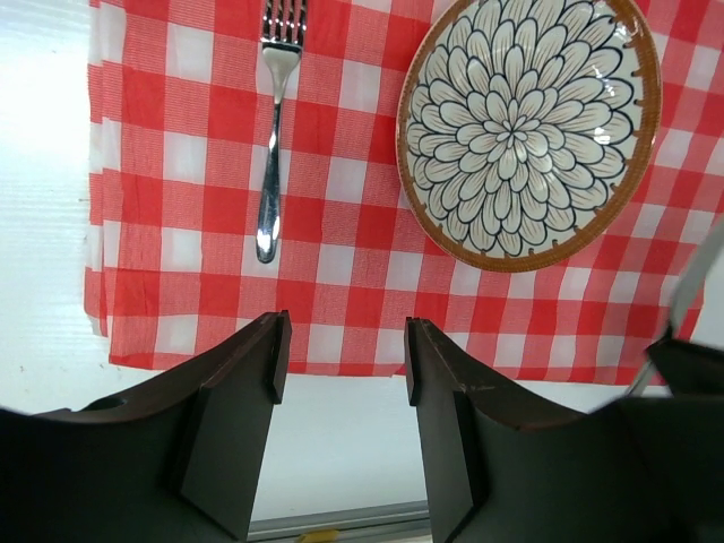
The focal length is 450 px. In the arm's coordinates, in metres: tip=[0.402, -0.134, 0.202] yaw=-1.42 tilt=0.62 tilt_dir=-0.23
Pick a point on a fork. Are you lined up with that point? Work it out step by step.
Fork: pixel (279, 48)
Going straight down, the gripper lands at: (288, 220)
Error right in the picture: about -0.001 m
Error up in the picture: about 0.112 m
Picture right, in the arm's axes = (cos(yaw), sin(yaw)) = (cos(-1.42), sin(-1.42)) = (0.150, -0.989)
Picture up, in the arm's axes = (-sin(yaw), cos(yaw)) = (0.989, 0.150)
Move = error right * picture right + error up * picture up = -0.001 * (0.150, -0.989) + 0.112 * (0.989, 0.150) = (0.111, 0.018) m
New position = tip + move = (0.402, -0.134) + (0.111, 0.018) = (0.513, -0.116) m
Length of the move = sqrt(0.111^2 + 0.018^2) = 0.112 m
Lined up (within 0.02 m)? 0.112 >= 0.02, so no
